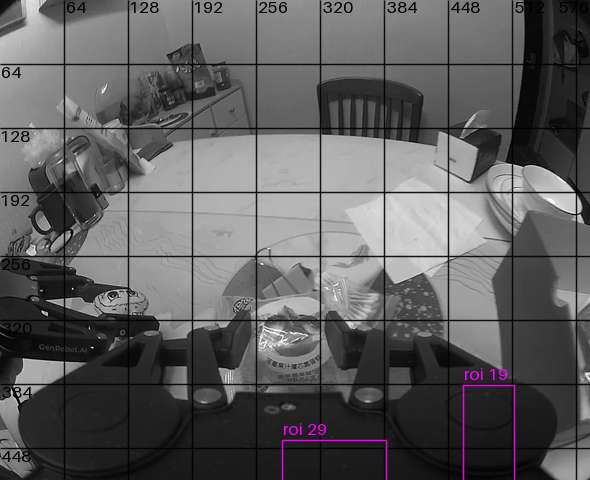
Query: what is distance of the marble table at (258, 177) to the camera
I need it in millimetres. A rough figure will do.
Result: 489 millimetres
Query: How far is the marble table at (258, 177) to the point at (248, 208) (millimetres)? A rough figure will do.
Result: 92 millimetres
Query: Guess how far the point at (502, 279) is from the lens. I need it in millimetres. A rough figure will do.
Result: 244 millimetres
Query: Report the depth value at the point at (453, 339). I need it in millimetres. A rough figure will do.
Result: 235 millimetres
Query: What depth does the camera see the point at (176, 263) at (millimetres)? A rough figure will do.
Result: 361 millimetres
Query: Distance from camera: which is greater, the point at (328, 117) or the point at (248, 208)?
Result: The point at (328, 117)
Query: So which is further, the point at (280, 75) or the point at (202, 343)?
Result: The point at (280, 75)
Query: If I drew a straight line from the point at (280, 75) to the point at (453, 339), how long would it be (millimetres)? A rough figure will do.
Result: 1223 millimetres
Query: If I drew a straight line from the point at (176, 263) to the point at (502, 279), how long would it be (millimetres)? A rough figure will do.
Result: 417 millimetres
